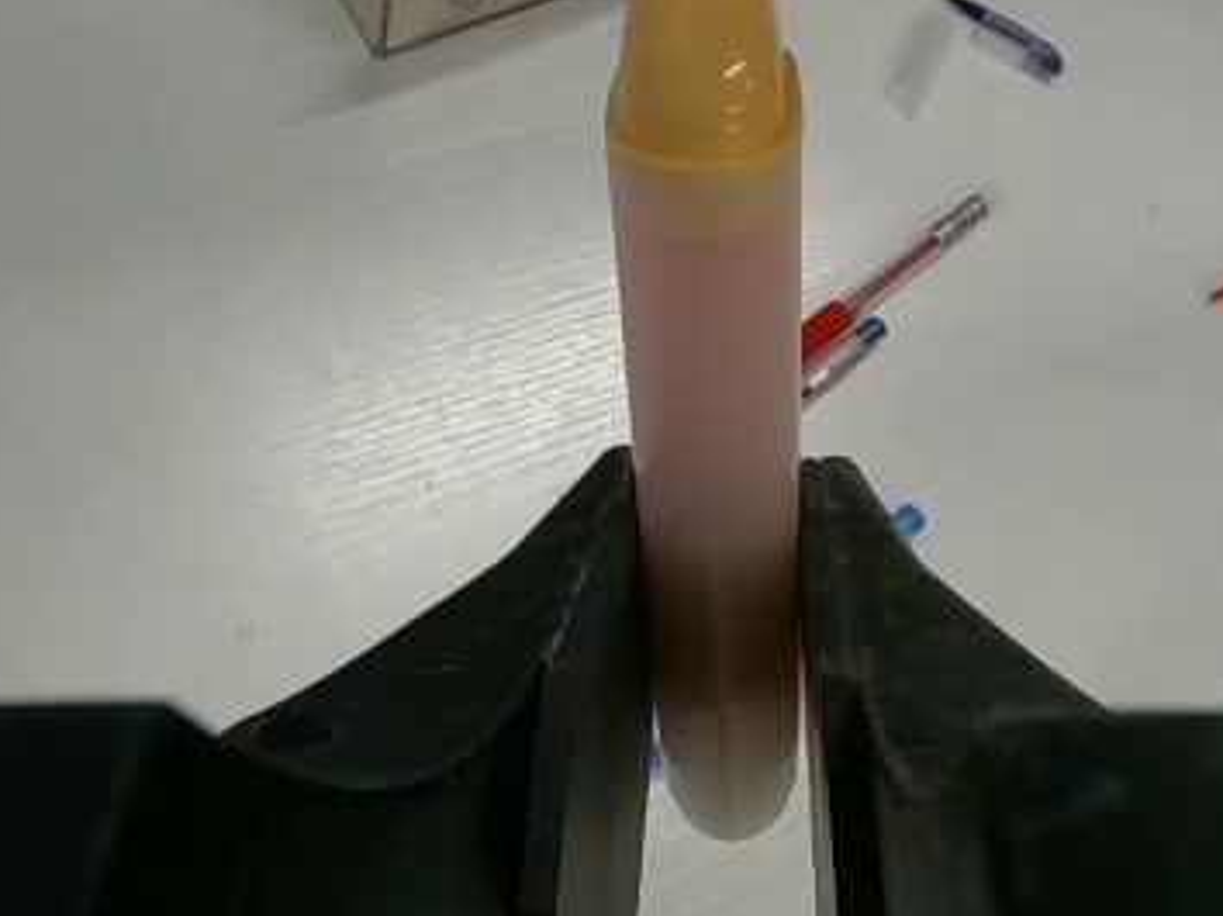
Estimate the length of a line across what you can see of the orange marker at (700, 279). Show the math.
Actual size ≈ 1.4 cm
Endpoints: (620, 279), (799, 279)
Size in the image = 799 - 620 = 179 px
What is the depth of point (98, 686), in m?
0.325
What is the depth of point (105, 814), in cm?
3.3
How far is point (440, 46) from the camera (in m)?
0.422
